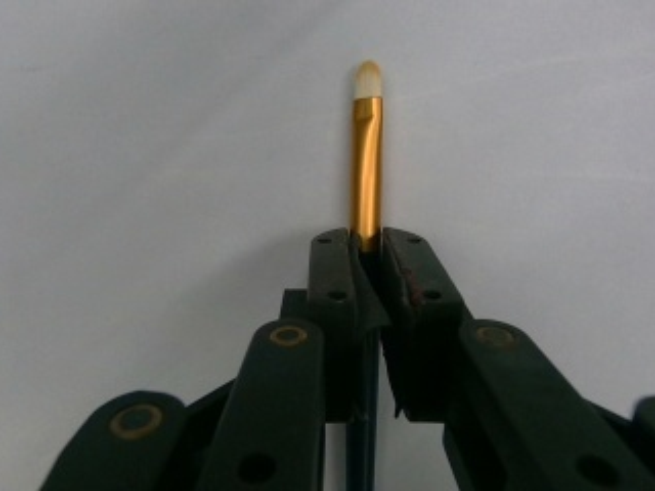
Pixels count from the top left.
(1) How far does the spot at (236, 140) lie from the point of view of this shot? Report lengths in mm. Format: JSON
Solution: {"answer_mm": 104}
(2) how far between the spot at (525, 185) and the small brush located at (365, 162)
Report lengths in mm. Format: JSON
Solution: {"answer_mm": 39}
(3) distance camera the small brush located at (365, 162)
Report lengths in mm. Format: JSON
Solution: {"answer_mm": 104}
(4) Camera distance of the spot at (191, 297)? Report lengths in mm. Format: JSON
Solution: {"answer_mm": 105}
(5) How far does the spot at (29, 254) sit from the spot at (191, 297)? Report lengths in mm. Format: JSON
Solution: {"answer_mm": 39}
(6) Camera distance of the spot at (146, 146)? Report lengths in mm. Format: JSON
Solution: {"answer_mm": 103}
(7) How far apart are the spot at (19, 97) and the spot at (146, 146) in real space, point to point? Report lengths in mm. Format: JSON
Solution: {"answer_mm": 32}
